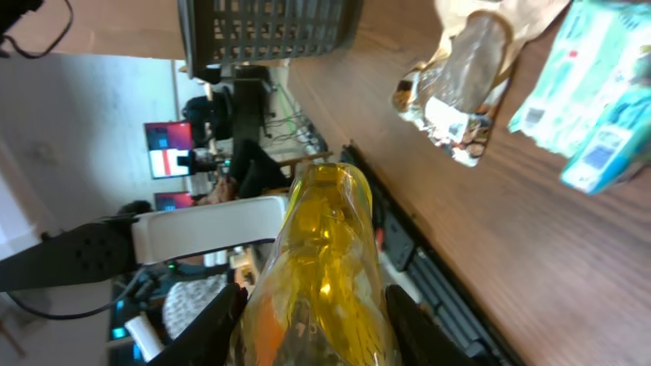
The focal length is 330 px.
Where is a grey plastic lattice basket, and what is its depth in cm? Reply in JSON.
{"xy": [238, 31], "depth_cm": 48.3}
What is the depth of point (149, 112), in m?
3.697
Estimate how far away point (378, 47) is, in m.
0.525
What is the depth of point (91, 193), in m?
3.858
